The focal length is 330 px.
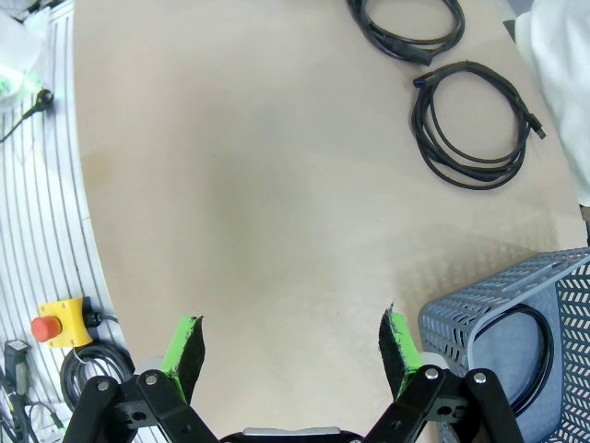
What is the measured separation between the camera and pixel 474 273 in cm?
33.0

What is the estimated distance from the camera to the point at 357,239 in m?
0.329

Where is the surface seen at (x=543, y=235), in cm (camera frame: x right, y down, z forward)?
(31.1, 0.9, 33.4)

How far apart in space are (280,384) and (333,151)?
0.246 m

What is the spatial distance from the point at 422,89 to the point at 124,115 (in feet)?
1.111

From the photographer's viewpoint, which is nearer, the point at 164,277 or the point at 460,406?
the point at 460,406

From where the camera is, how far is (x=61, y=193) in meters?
0.466

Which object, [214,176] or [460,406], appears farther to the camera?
[214,176]

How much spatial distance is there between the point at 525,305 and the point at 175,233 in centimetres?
40.8

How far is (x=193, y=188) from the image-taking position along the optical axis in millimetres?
329

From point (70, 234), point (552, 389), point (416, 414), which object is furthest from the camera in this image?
point (70, 234)

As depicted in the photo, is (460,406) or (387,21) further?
(387,21)

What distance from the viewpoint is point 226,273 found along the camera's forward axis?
1.065 ft

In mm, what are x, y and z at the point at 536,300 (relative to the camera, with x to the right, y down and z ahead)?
(296, 88, 327)

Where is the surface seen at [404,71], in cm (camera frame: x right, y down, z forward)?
(12.6, -18.2, 34.2)

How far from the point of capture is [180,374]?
0.315 ft

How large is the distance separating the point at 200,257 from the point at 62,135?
1.312 feet

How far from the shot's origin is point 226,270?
0.325 metres

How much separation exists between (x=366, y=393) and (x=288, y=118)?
0.303 m

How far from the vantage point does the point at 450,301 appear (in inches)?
11.52

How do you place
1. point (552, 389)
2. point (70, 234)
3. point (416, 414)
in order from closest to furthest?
point (416, 414) < point (552, 389) < point (70, 234)

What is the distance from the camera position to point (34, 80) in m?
0.466

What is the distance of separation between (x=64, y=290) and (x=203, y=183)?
0.354 meters
